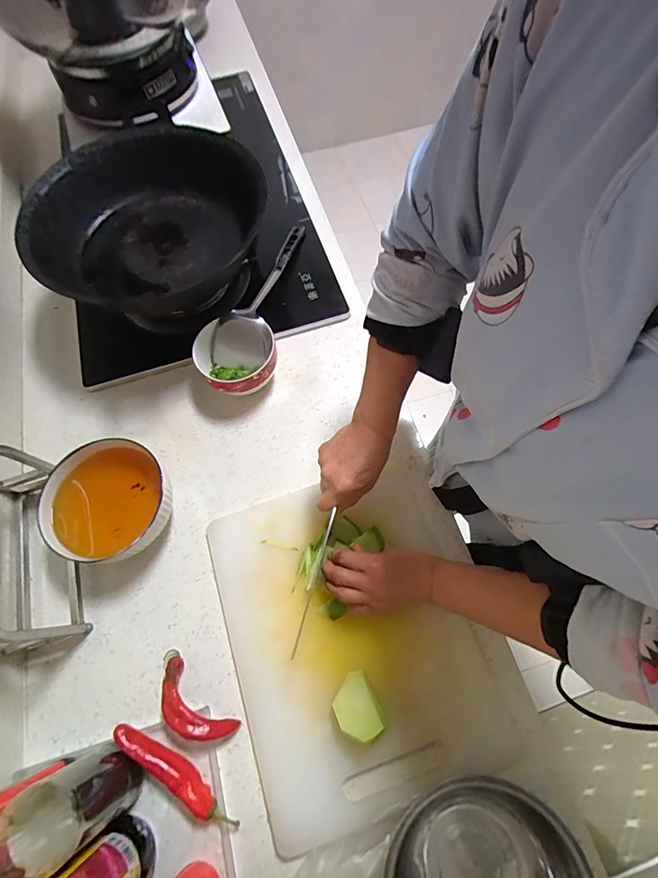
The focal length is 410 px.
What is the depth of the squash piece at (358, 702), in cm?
44.6
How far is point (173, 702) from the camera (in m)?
0.451
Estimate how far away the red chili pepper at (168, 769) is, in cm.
43.9
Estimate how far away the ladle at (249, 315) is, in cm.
68.0
